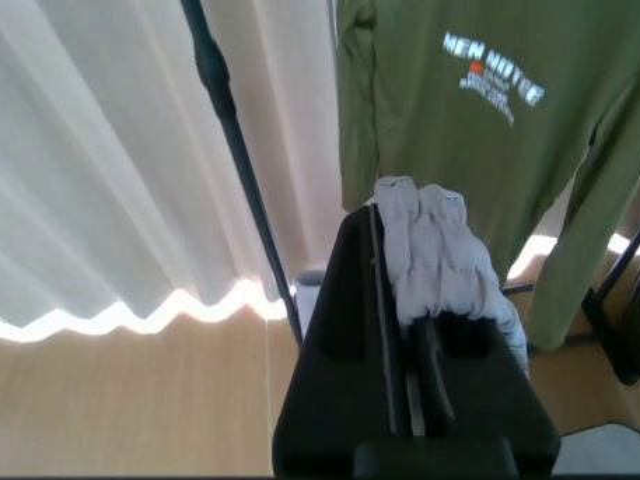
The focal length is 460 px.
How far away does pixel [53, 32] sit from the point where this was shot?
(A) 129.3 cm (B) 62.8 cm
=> B
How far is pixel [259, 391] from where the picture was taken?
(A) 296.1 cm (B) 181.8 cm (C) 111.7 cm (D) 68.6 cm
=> C
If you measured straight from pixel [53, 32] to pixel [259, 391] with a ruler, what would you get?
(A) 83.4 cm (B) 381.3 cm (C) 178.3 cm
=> A
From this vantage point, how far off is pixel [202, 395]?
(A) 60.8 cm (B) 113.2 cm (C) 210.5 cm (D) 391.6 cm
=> B
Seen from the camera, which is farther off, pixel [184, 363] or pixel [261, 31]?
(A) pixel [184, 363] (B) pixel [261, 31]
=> A
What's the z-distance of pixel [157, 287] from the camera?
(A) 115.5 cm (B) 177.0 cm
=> A
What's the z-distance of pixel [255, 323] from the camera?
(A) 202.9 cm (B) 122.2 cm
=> B
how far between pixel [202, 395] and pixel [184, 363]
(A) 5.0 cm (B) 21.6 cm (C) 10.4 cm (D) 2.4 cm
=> C
